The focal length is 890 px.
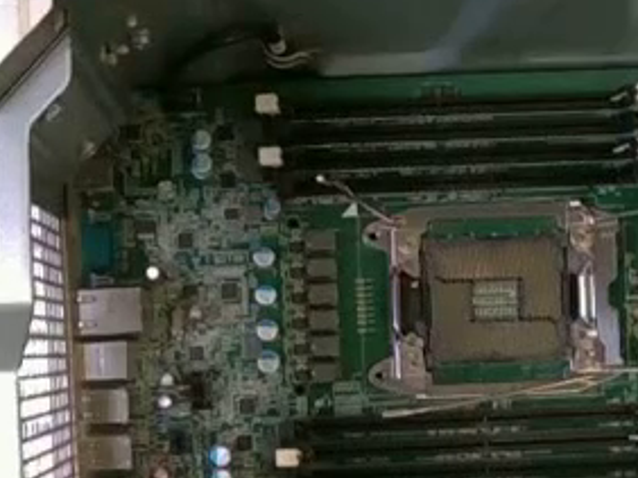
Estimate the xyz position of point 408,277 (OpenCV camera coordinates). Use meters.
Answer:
(0.036, 0.016, 0.362)

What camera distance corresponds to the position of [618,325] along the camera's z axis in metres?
0.364

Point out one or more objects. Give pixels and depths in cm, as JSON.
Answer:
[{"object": "motherboard", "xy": [503, 386], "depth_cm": 35.7}]

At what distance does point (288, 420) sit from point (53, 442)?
112 millimetres

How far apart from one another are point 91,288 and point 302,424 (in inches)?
3.83

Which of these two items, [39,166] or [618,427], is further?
[618,427]

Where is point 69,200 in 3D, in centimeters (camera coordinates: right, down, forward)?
(-9.8, -1.5, 35.0)

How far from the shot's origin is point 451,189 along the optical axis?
0.367 meters

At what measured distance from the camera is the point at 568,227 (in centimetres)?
36.7

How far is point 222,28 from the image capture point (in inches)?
12.31

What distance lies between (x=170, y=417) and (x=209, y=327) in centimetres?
3.9

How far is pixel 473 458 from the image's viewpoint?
34.8 cm

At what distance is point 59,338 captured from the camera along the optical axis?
0.984 feet

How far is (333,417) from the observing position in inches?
13.75

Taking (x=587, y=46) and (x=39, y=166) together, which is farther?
(x=587, y=46)

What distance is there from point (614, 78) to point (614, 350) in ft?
0.357

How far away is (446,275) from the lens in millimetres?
361

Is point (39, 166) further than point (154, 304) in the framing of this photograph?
No
